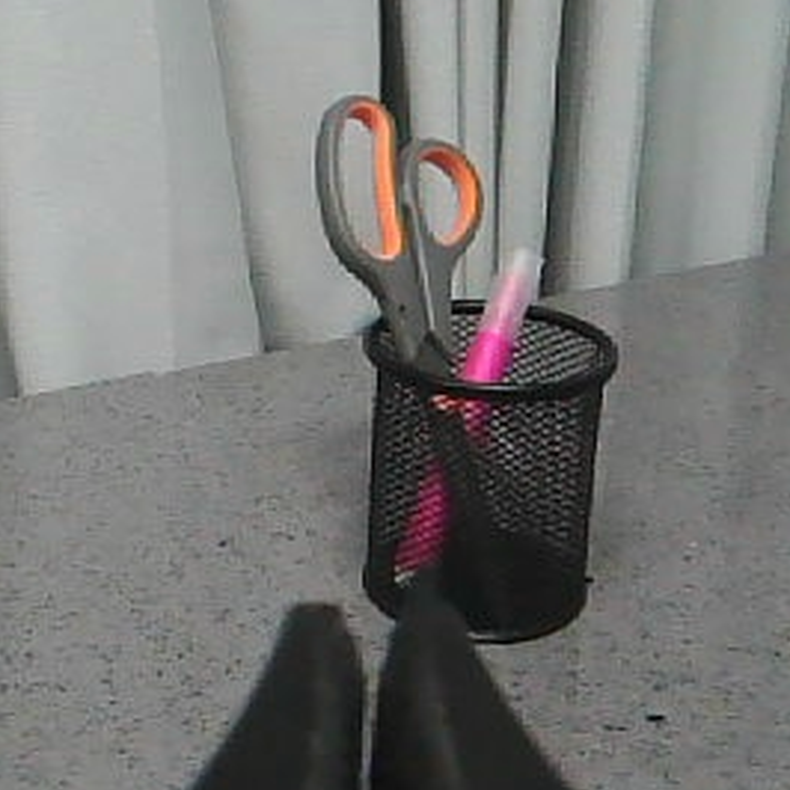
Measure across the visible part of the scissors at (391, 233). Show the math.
True span ≈ 5.3 cm
Edges: (324, 221), (464, 246)
Apparent span = √((464 − 324)² + (246 − 221)²) = 142 px
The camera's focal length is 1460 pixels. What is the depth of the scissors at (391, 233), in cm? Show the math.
Depth = focal length × true span / apparent span = 1460 × 5.3 / 142 = 54.5 cm
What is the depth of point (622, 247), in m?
0.892
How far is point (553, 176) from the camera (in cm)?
88.5
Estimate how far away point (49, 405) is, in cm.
67.6
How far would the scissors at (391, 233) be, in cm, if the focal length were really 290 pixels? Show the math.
Depth = focal length × true span / apparent span = 290 × 5.3 / 142 = 10.8 cm
